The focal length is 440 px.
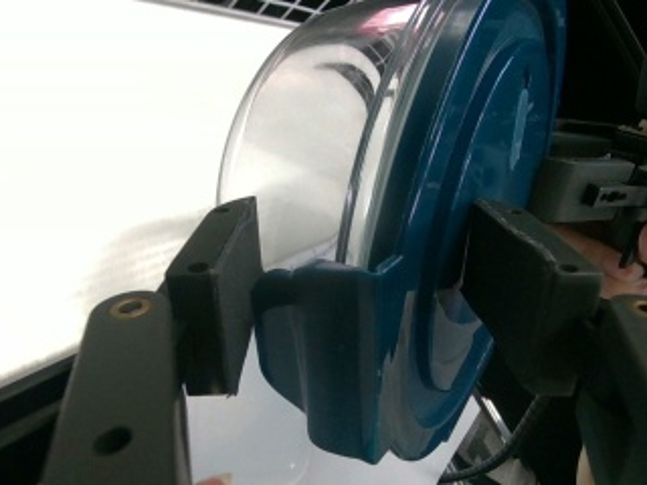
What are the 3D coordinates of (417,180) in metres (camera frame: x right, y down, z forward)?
(0.019, -0.012, 0.087)

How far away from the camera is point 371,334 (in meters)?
0.086

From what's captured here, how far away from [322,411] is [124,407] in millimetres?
49

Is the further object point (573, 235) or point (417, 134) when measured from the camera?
point (573, 235)

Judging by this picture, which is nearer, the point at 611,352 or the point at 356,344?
the point at 611,352

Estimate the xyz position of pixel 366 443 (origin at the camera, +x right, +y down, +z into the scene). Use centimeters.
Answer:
(1.0, 4.4, 9.5)

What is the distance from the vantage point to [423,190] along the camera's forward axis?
88 millimetres

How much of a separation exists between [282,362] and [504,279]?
0.054 meters

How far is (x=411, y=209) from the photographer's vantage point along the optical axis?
0.088 meters

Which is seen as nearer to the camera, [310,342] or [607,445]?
[607,445]

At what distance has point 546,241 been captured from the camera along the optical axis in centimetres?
8.5

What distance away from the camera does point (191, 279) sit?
77 millimetres

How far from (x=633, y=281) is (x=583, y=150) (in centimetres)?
7.1

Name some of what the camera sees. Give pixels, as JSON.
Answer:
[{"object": "container", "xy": [472, 152]}]

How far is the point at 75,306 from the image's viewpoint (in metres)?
0.316

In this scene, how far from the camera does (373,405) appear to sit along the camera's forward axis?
0.091 meters

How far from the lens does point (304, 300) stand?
0.087 m
